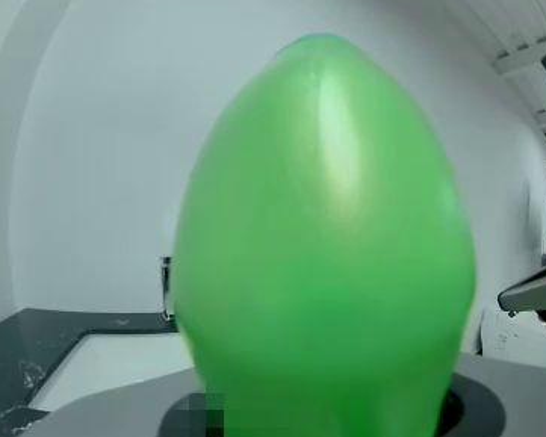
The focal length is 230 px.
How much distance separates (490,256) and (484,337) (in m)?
0.637

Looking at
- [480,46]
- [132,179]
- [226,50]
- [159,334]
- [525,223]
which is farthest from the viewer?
[525,223]

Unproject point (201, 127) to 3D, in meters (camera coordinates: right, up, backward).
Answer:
(-0.215, 0.265, -0.662)

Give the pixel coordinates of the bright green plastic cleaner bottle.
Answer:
(327, 283)

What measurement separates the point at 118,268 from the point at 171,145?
367 mm

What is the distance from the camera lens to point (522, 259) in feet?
4.802

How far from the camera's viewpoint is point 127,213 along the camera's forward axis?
0.604m

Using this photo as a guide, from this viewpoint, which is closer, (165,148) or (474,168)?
(165,148)

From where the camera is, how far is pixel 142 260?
24.25 inches

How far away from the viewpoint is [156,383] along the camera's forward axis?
1.104ft

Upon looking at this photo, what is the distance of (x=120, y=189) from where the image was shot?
598mm

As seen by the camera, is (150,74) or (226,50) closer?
(150,74)

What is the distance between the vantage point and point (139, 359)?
41.3 cm

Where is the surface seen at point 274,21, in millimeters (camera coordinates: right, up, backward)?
(-30, 733, -717)

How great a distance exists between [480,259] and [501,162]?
35.47 inches

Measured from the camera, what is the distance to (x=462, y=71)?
1091 mm

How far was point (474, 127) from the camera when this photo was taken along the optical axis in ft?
3.635

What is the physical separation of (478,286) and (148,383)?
1821mm
